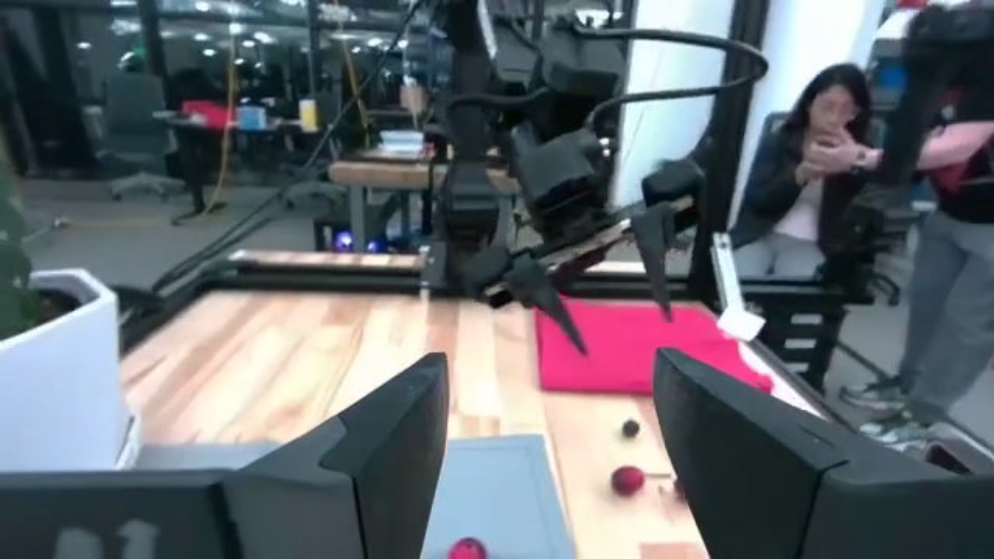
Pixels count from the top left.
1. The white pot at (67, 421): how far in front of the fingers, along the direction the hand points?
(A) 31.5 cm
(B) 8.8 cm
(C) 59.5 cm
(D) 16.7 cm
D
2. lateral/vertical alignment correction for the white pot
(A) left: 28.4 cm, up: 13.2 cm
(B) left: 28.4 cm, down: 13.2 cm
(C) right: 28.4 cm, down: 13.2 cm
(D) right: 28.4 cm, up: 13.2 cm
B
